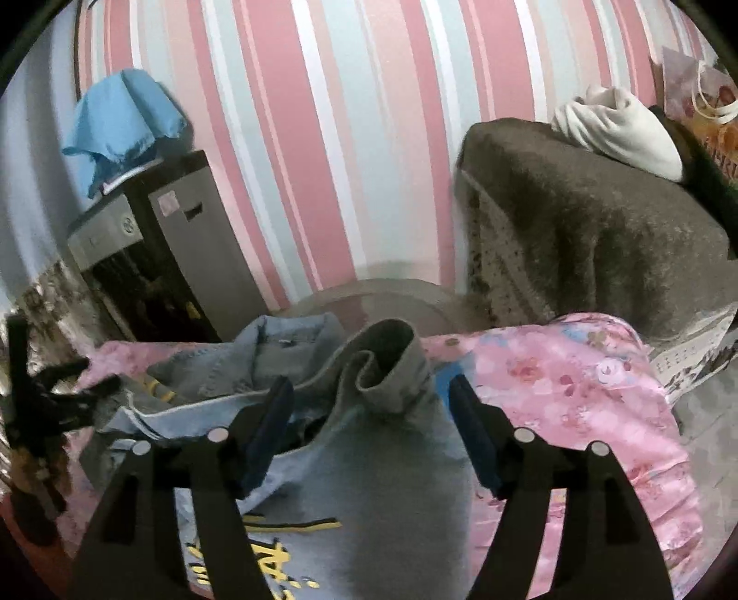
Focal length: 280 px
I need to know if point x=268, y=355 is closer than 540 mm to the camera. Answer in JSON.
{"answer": true}

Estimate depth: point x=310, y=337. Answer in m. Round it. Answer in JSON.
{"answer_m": 0.35}

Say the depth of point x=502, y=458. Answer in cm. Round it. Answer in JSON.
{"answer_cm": 6}

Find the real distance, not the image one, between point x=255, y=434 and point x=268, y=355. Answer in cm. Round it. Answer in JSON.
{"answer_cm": 27}

